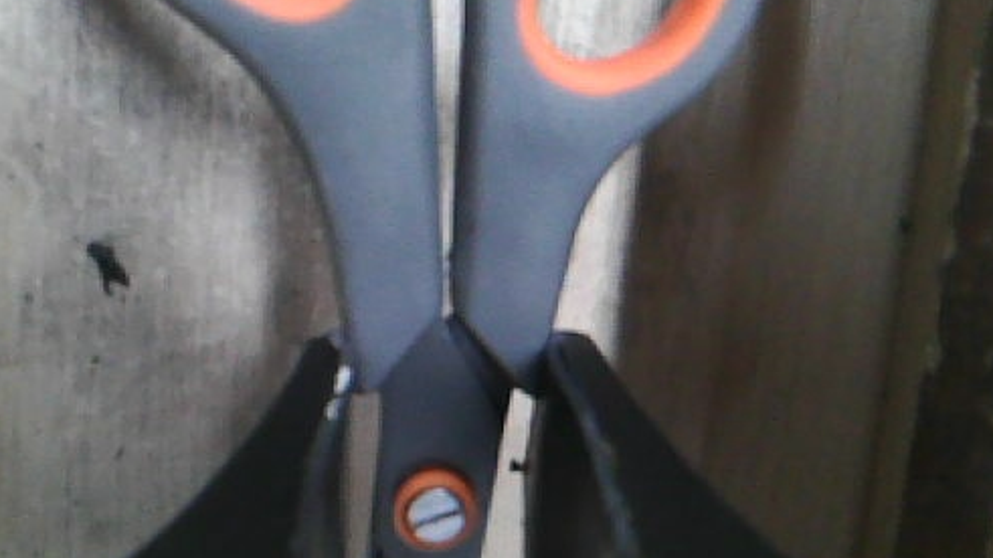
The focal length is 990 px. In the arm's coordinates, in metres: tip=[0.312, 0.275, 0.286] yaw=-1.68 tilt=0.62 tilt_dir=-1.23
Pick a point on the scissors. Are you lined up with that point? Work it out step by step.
Scissors: at (395, 81)
Spot straight below the gripper: (446, 409)
Gap right in the picture ≈ -0.007 m
Gap up in the picture ≈ 0.039 m
Picture right, in the arm's axes = (cos(yaw), sin(yaw)) = (cos(-1.68), sin(-1.68)) = (-0.109, -0.994)
Picture up, in the arm's axes = (-sin(yaw), cos(yaw)) = (0.994, -0.109)
Move = gap right × picture right + gap up × picture up = -0.007 × (-0.109, -0.994) + 0.039 × (0.994, -0.109) = (0.040, 0.003) m
Goal = tip + move = (0.312, 0.275) + (0.040, 0.003) = (0.352, 0.278) m
Distance to move = √(0.040² + 0.003²) = 0.040 m
Lined up (within 0.02 m)? 0.040 ≥ 0.02, so no
